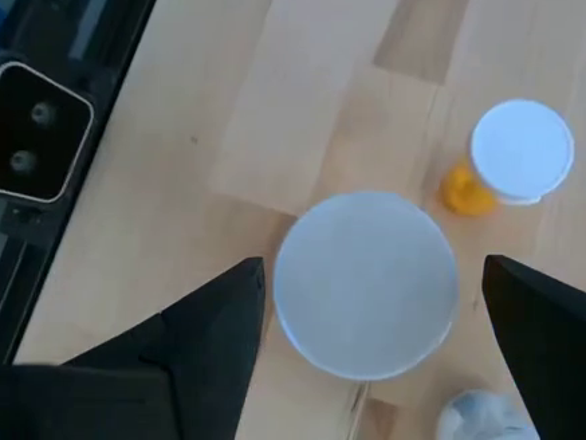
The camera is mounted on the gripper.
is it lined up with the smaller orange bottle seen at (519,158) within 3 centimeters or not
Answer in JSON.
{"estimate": false}
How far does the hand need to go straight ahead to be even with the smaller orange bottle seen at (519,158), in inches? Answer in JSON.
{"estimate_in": 0.5}
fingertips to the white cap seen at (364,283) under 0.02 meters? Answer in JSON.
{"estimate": true}
